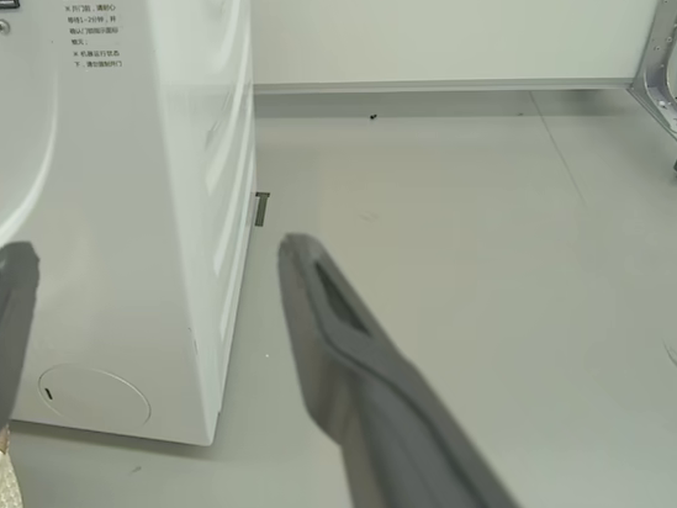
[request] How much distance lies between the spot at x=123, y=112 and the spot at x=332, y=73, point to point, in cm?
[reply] Somewhere around 69.7cm.
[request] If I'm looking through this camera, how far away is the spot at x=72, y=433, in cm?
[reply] It's 62.0cm away.
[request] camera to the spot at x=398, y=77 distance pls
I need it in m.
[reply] I'd estimate 1.018m.
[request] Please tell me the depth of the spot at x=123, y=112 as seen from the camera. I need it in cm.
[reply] 34.3cm or so.
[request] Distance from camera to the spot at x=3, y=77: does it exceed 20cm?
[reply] yep
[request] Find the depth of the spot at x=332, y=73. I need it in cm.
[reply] Roughly 99.7cm from the viewpoint.
